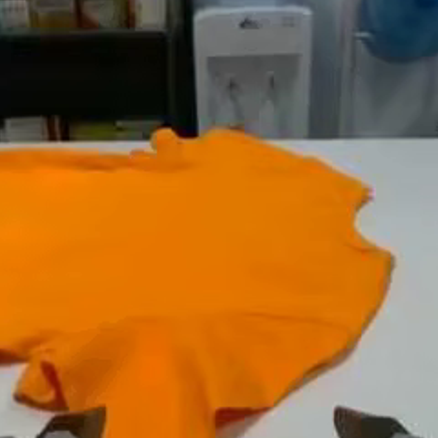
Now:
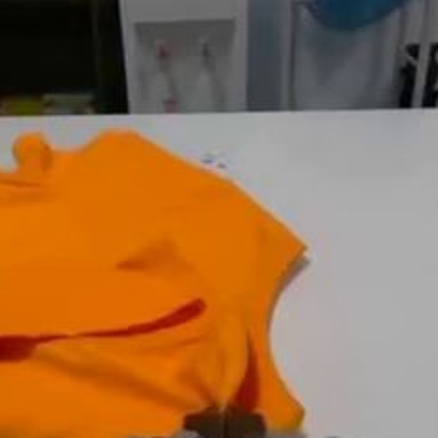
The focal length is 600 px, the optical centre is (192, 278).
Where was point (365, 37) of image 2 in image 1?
[420, 70]
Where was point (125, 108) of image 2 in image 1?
[194, 133]
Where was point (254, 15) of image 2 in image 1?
[314, 49]
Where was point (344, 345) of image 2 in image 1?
out of view
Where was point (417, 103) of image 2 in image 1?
out of view
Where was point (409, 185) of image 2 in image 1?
out of view
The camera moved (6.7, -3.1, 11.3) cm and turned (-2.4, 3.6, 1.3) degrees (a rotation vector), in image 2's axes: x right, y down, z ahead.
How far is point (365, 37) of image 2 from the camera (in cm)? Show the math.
Same point in image 1: (420, 70)
Lens distortion: small
Without the rotation = (420, 70) rotated by (2.4, -3.6, -1.3) degrees = (376, 42)
Disparity in x = 376 − 365 = 11 px
Pixels from centre = 376 − 192 = 184 px
Depth = (focal length × move right − pixels from centre × move ahead) ÷ disparity = (600 × 6.7 − 184 × 11.3) ÷ 11 = (4020 − 2079.2) ÷ 11 = 1940.8 ÷ 11 = 176.4 cm
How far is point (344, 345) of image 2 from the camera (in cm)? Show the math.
Same point in image 1: out of view, so can't triangulate
Depth ≈ 28.9 cm
